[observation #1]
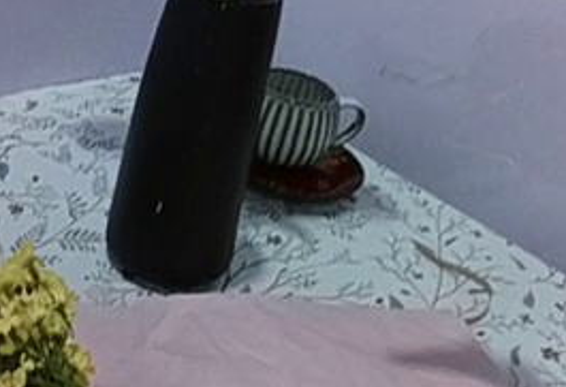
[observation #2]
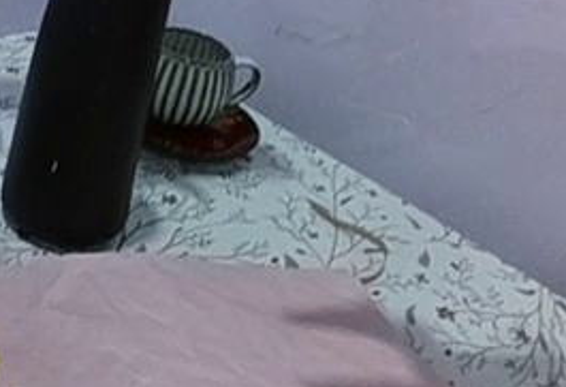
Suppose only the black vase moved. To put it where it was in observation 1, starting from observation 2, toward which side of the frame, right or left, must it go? right
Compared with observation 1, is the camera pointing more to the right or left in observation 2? right
